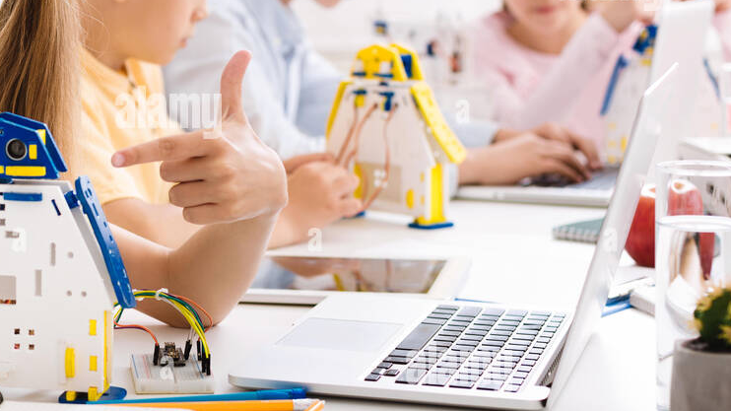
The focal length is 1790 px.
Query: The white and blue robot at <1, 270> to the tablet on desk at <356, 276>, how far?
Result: 47 centimetres
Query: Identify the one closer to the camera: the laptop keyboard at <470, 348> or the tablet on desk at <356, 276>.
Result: the laptop keyboard
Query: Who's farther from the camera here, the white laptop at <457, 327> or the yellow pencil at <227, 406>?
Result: the white laptop
